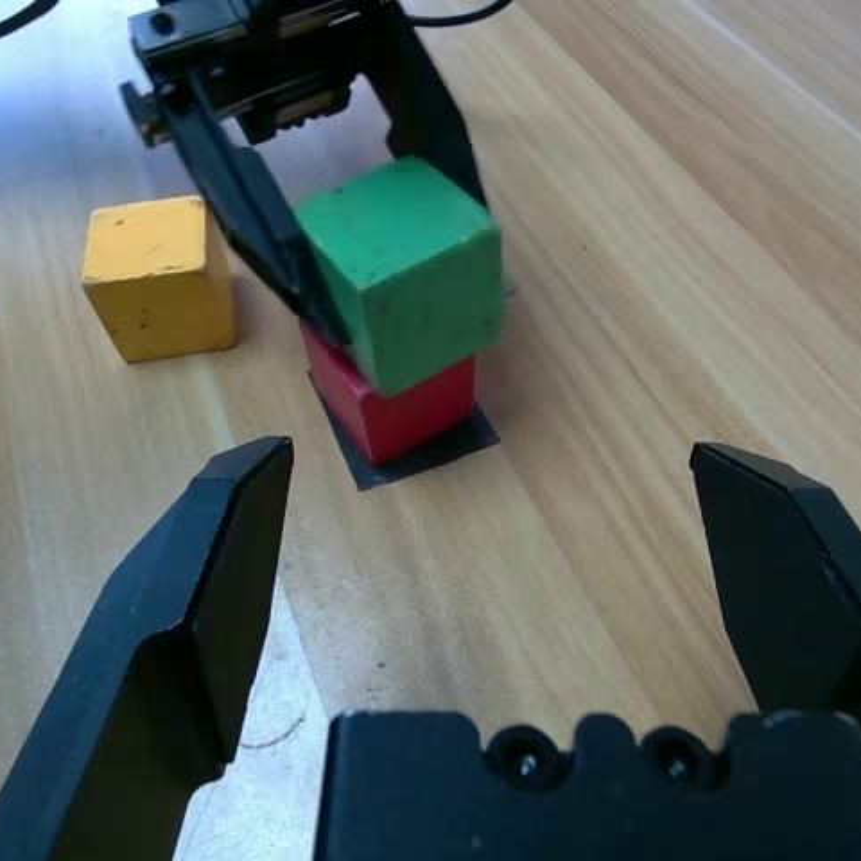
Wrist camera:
**Please tell me the depth of the red block located at (384, 426) as seen from the camera. Answer in a sentence.**
The distance between the lens and the red block located at (384, 426) is 21.9 centimetres.

**Compute the depth of the green block located at (409, 252) in camera coordinates. Answer in a sentence.**
The depth of the green block located at (409, 252) is 17.7 centimetres.

**Does a 2 centimetres opening suffice to grasp the yellow block located at (158, 278) across its width? Reply YES or NO.**
NO

**Could you tell me the width of the green block located at (409, 252)? Answer in a sentence.**
From the image, the width of the green block located at (409, 252) is estimated at 4.6 centimetres.

